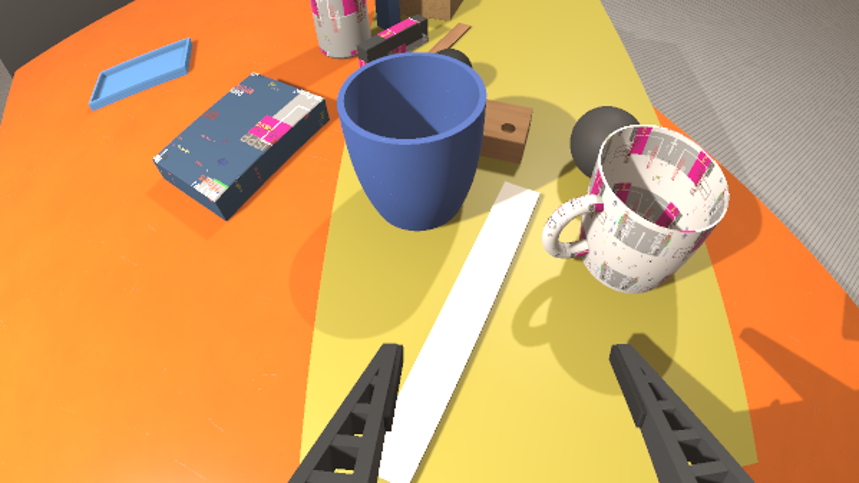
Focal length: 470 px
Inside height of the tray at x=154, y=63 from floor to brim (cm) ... 0.8 centimeters
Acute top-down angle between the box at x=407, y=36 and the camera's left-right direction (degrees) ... 45 deg
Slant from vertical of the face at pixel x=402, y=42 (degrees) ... 0 deg
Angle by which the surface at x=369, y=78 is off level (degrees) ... 89 deg
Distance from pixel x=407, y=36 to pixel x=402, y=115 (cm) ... 14.8 centimeters
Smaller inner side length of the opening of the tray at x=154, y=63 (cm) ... 6.1 centimeters
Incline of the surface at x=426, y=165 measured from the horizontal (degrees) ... 89 deg
